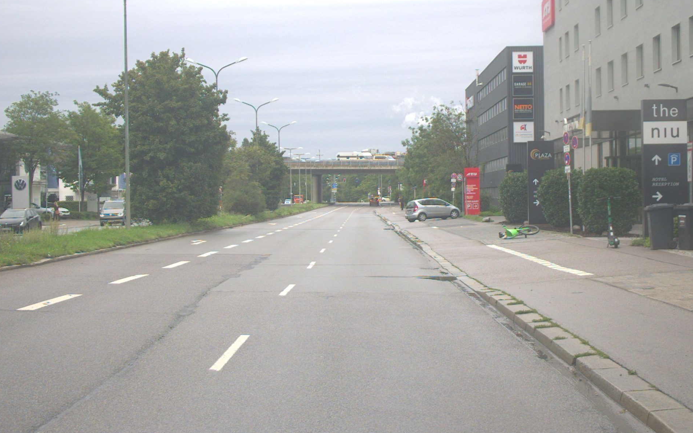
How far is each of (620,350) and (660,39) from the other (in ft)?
145

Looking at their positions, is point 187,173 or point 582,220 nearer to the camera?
point 582,220

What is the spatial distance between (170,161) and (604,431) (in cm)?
4931

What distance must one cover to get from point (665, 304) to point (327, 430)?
337 inches

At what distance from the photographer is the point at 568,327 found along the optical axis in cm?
1379

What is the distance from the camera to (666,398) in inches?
354

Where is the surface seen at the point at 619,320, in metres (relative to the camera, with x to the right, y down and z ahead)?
(3.12, 1.18, 14.28)

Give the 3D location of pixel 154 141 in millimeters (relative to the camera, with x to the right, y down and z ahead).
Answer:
(-8602, -3329, 56032)

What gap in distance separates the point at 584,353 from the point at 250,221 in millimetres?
67165

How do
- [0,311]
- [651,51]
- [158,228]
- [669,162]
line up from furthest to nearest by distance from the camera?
[651,51], [158,228], [669,162], [0,311]

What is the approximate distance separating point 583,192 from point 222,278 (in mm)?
26716

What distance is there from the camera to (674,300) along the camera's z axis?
16.7 m

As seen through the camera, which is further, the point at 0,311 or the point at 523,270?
the point at 523,270

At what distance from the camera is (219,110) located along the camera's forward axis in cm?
5745

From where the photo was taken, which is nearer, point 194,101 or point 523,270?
point 523,270

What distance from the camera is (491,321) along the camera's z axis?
51.9 feet

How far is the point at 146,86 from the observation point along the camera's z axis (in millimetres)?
57051

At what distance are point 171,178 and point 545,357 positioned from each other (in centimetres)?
4532

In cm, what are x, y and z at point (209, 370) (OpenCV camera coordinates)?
(-124, 138, 1129)

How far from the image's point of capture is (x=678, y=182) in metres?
31.3

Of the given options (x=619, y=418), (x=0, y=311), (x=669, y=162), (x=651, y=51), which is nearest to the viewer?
(x=619, y=418)

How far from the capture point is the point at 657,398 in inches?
356

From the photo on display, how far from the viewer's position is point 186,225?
5488 centimetres
